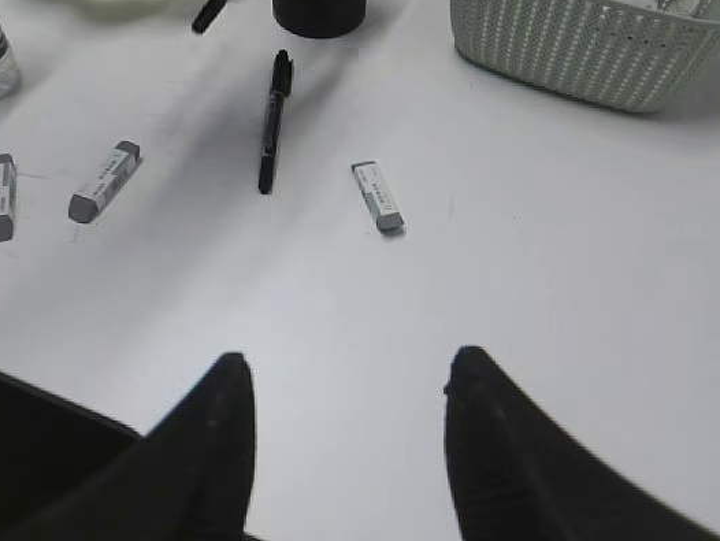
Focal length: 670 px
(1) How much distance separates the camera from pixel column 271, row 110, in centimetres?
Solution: I'd estimate 45.1 cm.
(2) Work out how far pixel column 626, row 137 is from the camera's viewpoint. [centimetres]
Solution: It's about 46.6 cm away.
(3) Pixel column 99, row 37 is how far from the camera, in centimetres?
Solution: Roughly 49.4 cm.
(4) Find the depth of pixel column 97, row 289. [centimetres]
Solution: About 37.6 cm.
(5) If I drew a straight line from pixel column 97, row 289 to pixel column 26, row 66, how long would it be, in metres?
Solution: Roughly 0.201 m.
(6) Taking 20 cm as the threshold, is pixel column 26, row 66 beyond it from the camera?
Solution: yep
